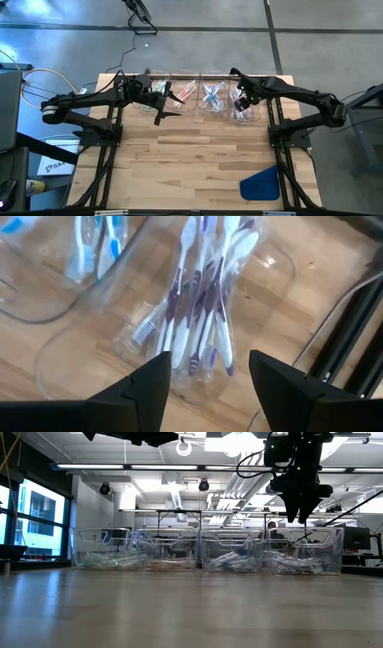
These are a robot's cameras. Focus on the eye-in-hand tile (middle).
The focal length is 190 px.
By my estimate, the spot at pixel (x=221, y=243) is 0.19 m from the camera.
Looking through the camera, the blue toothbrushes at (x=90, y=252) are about 0.19 m away.
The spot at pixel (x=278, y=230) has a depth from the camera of 0.23 m.
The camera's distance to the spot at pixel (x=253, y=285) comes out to 0.24 m.
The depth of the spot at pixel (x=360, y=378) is 0.21 m.
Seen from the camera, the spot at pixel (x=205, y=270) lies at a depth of 0.19 m.
